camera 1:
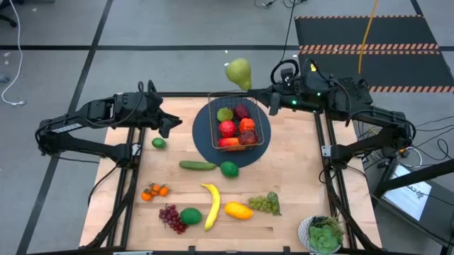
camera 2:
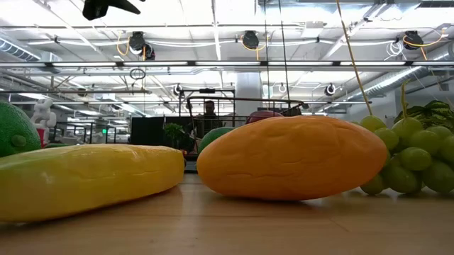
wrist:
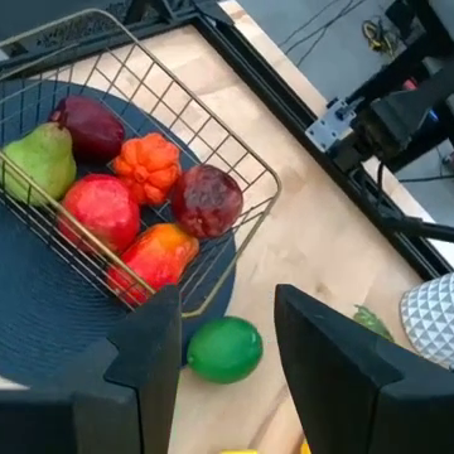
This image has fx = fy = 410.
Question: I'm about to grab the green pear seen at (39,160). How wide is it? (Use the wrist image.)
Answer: I'd say 75 millimeters.

